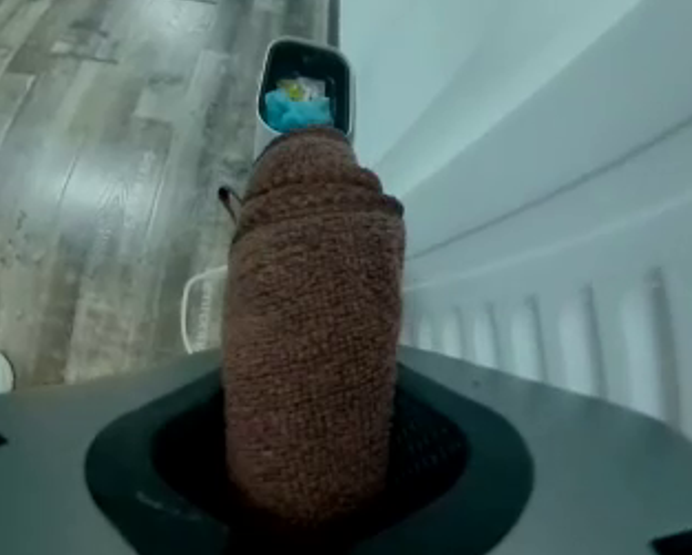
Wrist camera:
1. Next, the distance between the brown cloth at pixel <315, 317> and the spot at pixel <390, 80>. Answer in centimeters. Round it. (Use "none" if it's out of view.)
47 cm
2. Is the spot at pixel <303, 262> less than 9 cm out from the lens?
yep
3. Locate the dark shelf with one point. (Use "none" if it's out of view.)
none
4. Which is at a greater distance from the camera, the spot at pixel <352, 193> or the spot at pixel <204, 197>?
the spot at pixel <204, 197>
